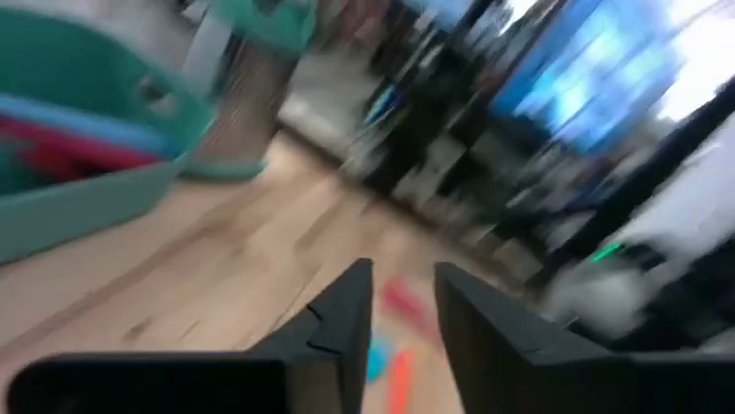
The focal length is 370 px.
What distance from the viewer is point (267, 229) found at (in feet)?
1.526

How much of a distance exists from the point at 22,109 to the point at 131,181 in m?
0.085

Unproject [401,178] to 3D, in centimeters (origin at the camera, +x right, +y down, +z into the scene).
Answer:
(5.9, -6.1, 72.2)

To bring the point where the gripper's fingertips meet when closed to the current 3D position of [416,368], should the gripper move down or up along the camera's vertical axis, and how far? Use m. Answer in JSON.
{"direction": "down", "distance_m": 0.155}

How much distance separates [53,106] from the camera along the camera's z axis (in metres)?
0.380

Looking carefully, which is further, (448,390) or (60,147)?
(448,390)

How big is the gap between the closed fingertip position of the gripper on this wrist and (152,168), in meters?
0.308

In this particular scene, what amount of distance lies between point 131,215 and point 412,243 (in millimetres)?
418

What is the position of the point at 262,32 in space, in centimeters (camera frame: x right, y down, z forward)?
(-12.3, -20.1, 41.8)

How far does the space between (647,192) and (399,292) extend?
0.461 meters

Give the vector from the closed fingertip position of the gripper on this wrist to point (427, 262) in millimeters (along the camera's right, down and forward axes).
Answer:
(83, 66, 501)

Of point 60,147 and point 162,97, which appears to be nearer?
point 60,147

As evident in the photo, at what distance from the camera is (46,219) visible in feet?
0.895

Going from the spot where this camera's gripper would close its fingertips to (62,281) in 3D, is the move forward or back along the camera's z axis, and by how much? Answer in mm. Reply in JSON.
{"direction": "forward", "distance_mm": 177}

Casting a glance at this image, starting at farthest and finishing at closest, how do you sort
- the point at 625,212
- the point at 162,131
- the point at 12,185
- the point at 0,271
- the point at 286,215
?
the point at 625,212, the point at 286,215, the point at 162,131, the point at 12,185, the point at 0,271

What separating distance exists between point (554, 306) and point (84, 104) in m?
0.756

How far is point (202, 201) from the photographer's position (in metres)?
0.444

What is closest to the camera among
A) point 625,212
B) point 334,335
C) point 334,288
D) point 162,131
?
point 334,335

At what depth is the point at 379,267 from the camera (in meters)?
0.529

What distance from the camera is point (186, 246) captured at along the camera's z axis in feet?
1.235

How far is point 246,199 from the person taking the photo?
1.617 feet

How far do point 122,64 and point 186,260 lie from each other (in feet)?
0.733

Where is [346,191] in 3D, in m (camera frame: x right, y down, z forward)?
(-0.044, -0.034, 0.667)

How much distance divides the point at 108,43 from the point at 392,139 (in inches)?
17.27

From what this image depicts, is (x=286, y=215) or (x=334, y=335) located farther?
(x=286, y=215)

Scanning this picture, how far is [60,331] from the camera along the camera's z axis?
25.9cm

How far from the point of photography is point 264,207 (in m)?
0.500
